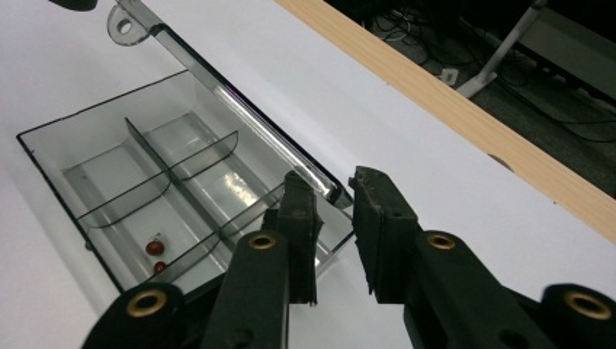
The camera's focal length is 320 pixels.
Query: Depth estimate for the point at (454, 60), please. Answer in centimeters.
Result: 160.8 cm
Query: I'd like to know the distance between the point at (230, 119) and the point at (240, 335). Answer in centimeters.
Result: 25.2 cm
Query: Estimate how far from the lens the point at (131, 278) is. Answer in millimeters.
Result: 198 mm
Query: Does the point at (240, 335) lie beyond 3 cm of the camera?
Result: yes
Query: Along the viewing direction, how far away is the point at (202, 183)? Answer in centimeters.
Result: 24.4 cm
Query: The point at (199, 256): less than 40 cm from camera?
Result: yes
